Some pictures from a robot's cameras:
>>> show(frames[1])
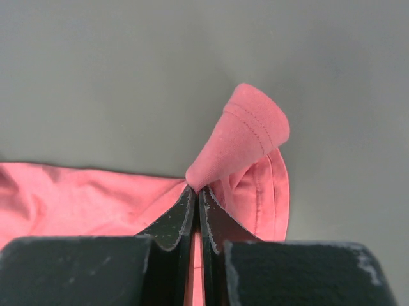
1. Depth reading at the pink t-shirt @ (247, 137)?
It's roughly 161 mm from the lens.
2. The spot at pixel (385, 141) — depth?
Looks like 220 mm.
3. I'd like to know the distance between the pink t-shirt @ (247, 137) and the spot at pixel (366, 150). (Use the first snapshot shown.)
They're about 136 mm apart.
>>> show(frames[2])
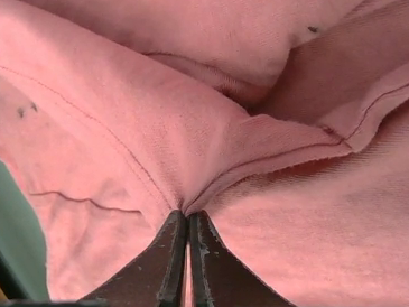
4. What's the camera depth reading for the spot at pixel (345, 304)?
About 165 mm.
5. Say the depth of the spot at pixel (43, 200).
Somewhere near 272 mm.
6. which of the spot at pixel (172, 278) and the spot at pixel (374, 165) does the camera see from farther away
The spot at pixel (374, 165) is the farther one.
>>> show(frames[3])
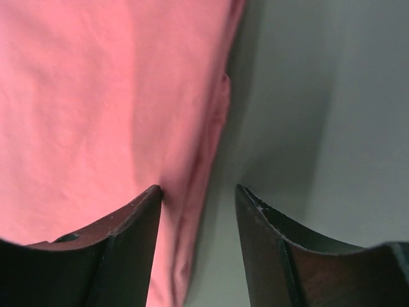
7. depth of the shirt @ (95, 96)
153 mm from the camera.
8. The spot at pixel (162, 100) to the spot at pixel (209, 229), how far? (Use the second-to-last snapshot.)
It comes to 48 mm.
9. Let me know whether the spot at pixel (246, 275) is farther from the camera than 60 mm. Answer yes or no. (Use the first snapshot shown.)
No
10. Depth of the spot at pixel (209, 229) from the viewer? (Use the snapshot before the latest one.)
Its depth is about 125 mm.
